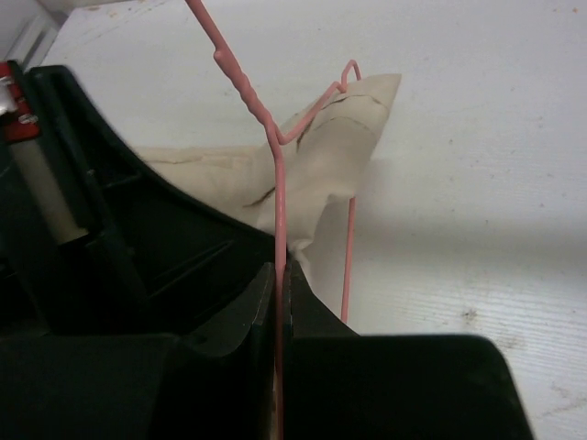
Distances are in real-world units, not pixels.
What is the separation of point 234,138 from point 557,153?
31.6 centimetres

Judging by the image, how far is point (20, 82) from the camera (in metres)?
0.091

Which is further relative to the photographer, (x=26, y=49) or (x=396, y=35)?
(x=26, y=49)

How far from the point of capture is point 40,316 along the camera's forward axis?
8.9cm

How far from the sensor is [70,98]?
0.104 metres

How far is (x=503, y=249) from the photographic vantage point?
28.6 centimetres

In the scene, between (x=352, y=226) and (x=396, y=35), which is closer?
(x=352, y=226)

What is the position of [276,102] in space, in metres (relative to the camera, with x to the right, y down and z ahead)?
(-0.022, -0.141, 0.423)

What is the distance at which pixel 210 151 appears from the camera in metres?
0.415

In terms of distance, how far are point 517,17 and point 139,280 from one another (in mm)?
451

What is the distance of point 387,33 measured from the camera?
0.419 meters

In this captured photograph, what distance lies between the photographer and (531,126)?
322 mm

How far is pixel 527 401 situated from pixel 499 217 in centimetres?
13.7

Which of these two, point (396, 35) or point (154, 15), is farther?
point (154, 15)

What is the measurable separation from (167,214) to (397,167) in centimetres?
26.0

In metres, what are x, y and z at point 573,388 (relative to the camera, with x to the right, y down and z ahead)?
(0.185, 0.110, 0.238)

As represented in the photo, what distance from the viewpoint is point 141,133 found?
1.544 ft

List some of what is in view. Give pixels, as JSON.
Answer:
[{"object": "hanger", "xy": [280, 184]}]
